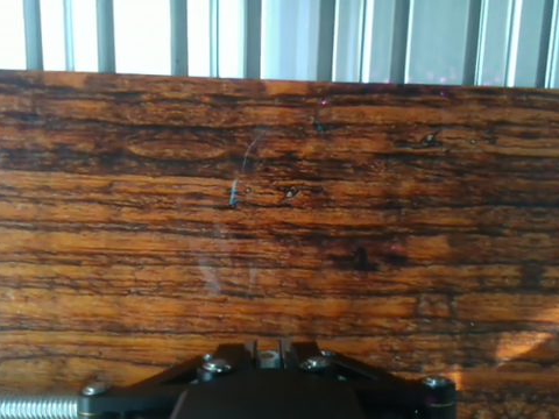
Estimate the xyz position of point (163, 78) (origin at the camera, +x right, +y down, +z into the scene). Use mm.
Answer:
(-64, -73, 292)

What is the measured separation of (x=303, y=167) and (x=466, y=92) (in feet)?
0.33

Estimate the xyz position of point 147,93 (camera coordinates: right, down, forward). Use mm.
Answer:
(-74, -65, 294)

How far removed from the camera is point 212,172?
302mm

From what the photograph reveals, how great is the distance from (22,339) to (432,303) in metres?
0.25

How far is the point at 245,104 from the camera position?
0.966 ft

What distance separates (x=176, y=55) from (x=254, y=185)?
84 mm

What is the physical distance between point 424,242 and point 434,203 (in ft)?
0.08

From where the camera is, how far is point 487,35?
0.29 metres

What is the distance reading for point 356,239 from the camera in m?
0.31

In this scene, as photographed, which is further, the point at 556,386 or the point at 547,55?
the point at 556,386

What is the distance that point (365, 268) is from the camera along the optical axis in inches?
12.30

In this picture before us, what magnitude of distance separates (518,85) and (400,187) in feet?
0.28

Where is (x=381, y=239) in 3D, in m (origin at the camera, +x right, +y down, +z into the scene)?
(0.060, 0.017, 0.309)

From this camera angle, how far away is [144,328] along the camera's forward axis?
0.32 meters

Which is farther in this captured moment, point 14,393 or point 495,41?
point 14,393

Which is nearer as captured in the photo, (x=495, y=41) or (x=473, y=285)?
(x=495, y=41)

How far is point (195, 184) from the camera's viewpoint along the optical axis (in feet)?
1.00

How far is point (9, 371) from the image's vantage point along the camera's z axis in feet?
1.07

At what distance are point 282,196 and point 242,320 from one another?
81mm

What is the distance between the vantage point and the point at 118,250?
31.2cm
